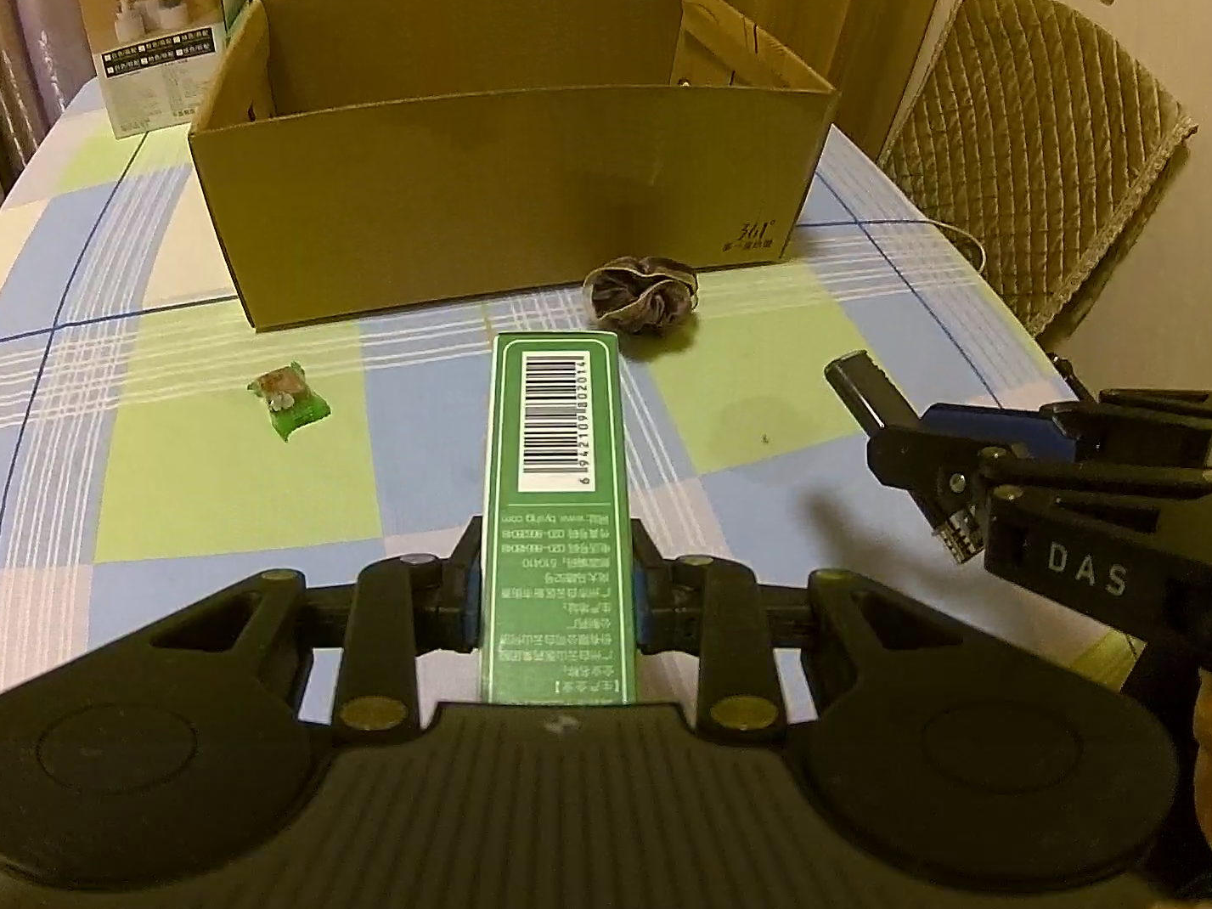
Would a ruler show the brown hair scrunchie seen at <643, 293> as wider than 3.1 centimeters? yep
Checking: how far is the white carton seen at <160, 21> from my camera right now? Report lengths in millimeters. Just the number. 394
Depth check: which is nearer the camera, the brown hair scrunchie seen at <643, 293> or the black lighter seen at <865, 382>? black lighter
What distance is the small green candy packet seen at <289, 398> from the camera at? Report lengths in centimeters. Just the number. 29.0
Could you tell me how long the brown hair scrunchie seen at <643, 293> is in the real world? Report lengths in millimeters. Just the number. 61
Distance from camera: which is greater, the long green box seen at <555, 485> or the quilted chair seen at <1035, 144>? quilted chair
